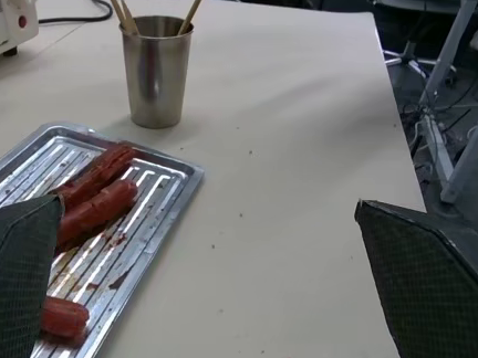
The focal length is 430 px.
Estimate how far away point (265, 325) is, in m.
0.226
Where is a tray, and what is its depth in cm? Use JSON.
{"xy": [97, 273], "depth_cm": 25.1}
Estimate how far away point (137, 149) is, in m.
0.350
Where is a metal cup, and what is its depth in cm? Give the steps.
Pixel: (156, 54)
Edge pixels: (157, 16), (157, 127)
Span in the image = 127 - 16 = 111 px
Actual span ≈ 9.7 cm
Distance = focal length · actual span / span in the image = 430 · 9.7 / 111 = 37.6 cm
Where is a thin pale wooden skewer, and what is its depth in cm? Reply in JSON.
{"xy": [186, 24], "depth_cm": 36.5}
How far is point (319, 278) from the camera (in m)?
0.252
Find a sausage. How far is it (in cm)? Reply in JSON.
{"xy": [112, 201], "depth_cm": 28.5}
